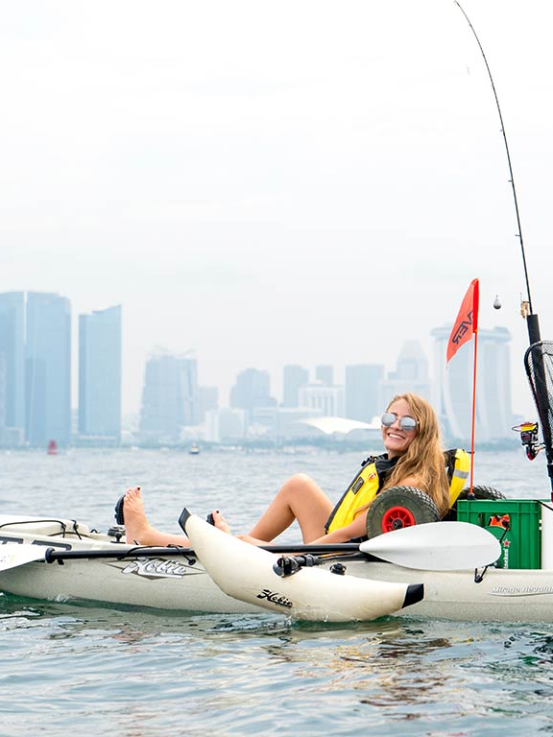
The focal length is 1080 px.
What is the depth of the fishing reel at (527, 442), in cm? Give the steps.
Edge pixels: (517, 425), (535, 458)
Real span ≈ 27.2 cm
Apparent span = √((535 − 517)² + (458 − 425)²) = 38 px
Depth = focal length × real span ÷ apparent span = 1080 × 27.2 ÷ 38 = 773.1 cm
